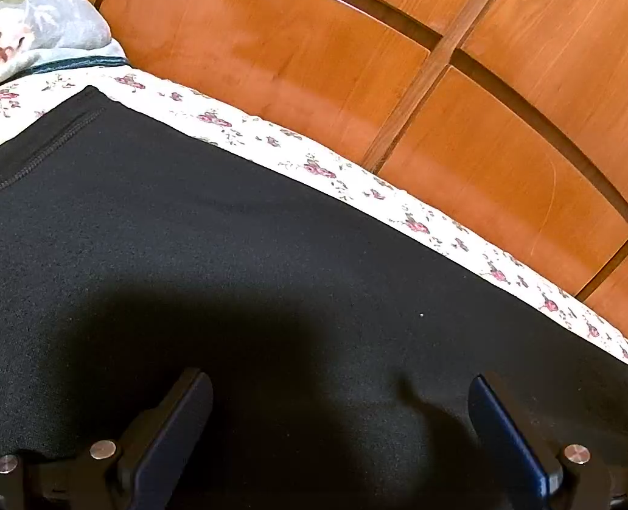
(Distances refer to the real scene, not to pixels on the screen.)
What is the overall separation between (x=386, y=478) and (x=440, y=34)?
1.230 feet

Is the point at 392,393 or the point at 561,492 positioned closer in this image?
the point at 561,492

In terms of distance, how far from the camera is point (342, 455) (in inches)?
4.80

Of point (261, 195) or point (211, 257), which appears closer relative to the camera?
point (211, 257)

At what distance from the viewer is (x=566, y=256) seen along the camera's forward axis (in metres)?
0.433

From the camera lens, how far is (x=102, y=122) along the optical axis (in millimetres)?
196

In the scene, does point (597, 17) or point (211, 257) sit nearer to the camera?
point (211, 257)

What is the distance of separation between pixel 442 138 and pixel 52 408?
1.313 ft

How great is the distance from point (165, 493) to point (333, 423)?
0.242 feet

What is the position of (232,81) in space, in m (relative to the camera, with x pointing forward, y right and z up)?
(0.360, -0.088, 0.183)

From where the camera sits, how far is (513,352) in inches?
8.60

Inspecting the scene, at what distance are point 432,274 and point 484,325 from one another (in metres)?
0.048

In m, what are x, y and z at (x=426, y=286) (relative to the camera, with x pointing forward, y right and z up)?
(0.218, 0.067, -0.019)

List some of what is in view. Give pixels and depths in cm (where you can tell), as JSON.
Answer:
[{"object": "floral bedsheet", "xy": [408, 223]}, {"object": "glossy wooden wardrobe wall", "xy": [470, 27], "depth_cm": 30.5}]

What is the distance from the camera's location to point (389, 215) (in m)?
0.299

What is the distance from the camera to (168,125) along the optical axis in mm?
218

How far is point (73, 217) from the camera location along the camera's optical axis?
5.61 inches

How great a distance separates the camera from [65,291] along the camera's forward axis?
0.118 metres
